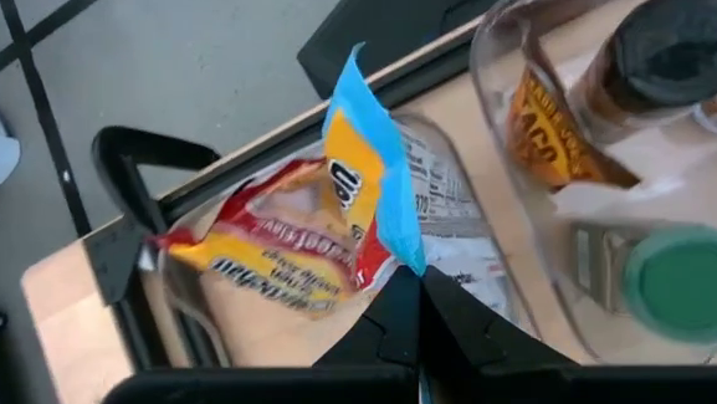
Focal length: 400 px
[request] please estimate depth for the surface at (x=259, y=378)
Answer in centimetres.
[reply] 3.5 centimeters
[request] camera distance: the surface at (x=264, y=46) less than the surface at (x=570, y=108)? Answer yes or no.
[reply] no
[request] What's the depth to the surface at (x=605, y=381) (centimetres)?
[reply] 3.3 centimeters
